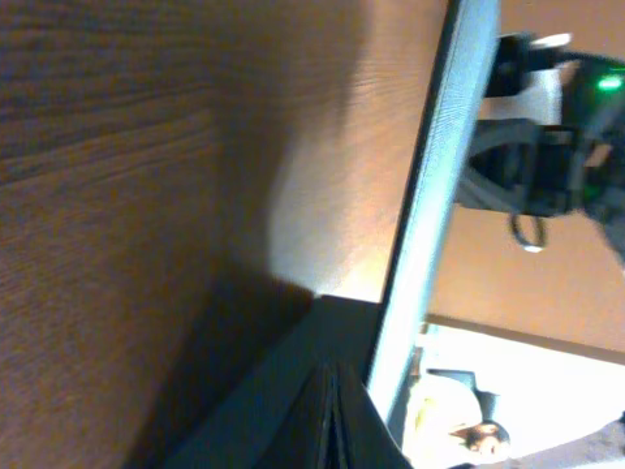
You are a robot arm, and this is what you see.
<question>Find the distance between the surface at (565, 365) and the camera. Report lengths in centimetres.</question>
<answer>It's roughly 88.6 centimetres from the lens.</answer>
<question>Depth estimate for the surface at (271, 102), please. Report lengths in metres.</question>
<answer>0.231 metres.</answer>
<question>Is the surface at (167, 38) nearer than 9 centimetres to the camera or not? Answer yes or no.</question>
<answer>no</answer>
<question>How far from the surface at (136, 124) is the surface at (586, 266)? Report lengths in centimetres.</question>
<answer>It's about 90.9 centimetres.</answer>
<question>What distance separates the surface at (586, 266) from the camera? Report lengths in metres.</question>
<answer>Close to 0.814 metres.</answer>
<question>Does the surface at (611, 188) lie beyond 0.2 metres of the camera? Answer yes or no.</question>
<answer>yes</answer>
